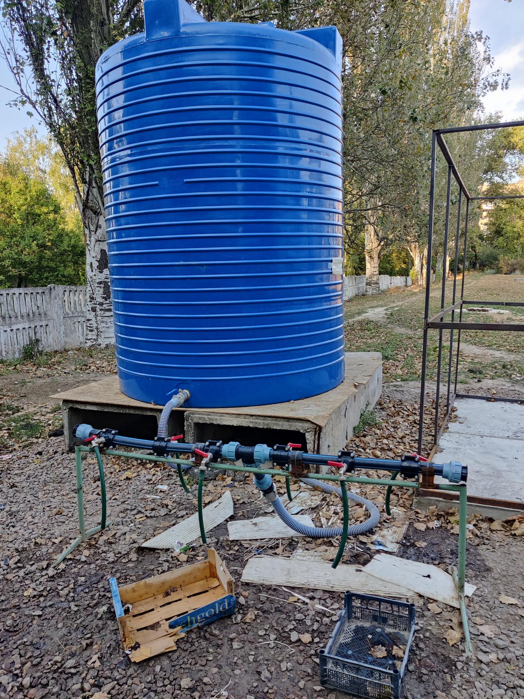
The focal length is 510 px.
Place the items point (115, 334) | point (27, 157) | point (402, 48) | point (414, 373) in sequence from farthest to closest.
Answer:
1. point (27, 157)
2. point (402, 48)
3. point (414, 373)
4. point (115, 334)

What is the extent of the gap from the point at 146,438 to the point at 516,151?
43.2 meters

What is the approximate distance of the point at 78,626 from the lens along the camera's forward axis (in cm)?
233

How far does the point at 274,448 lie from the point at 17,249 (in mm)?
10987

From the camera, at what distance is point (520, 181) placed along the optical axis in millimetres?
40062

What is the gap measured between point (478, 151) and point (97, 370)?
30.4 m

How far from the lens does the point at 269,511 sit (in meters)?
3.33

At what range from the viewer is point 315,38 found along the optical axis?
13.9 feet

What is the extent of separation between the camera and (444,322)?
324 cm

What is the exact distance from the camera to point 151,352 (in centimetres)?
400

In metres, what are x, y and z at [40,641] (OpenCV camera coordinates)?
(-0.99, 1.30, 2.25)

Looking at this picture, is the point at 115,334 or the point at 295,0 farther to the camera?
the point at 295,0

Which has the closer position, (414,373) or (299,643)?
(299,643)

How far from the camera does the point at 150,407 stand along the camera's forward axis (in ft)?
13.3

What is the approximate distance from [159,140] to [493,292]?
22.5 m

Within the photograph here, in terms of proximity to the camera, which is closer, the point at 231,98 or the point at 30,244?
the point at 231,98

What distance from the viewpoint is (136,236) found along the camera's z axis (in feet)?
12.9

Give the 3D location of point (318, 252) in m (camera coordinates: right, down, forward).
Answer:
(0.45, -0.77, 4.04)

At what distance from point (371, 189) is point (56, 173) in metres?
24.5

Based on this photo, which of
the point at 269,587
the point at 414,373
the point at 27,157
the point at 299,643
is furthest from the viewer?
the point at 27,157

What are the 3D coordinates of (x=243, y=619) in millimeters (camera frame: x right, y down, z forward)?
(-87, 1249, 2334)

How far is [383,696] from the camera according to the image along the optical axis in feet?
6.01

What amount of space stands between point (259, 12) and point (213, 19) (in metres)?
0.71
